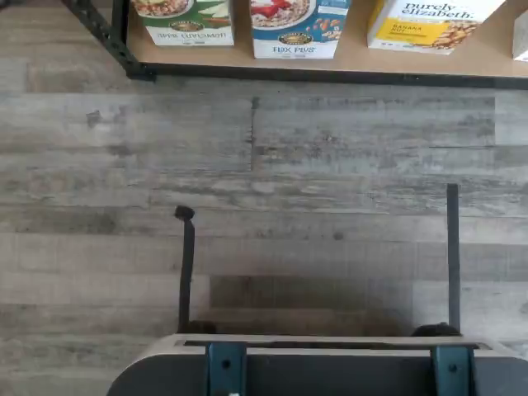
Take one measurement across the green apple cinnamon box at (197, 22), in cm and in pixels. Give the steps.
Physical span ≈ 12.5 cm
Edges: (143, 22), (231, 22)
Span in the image = 231 - 143 = 88 px
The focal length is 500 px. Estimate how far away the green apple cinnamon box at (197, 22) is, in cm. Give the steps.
Distance = focal length * physical span / span in the image = 500 * 12.5 / 88 = 71.0 cm
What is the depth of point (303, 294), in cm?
86.5
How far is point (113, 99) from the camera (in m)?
0.881
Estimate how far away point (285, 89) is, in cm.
87.6
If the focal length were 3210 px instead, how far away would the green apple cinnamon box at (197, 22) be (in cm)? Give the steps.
Distance = focal length * physical span / span in the image = 3210 * 12.5 / 88 = 456.0 cm
